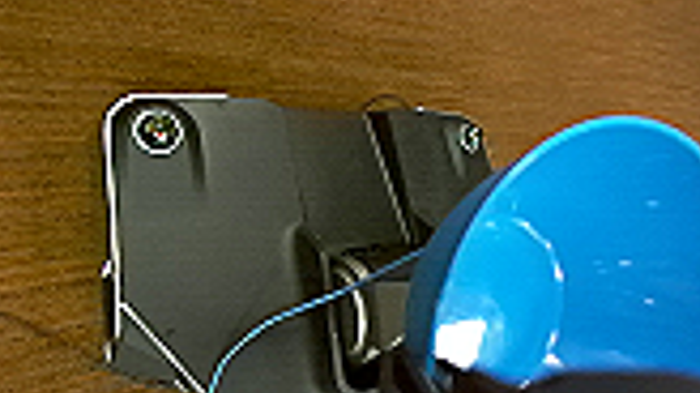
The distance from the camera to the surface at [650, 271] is 0.176 m.
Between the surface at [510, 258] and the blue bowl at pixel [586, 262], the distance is 0.043 m.
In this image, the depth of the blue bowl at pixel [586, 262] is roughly 0.192 m.
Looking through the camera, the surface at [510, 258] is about 0.183 m away.
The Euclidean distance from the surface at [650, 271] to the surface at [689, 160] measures 0.057 m.
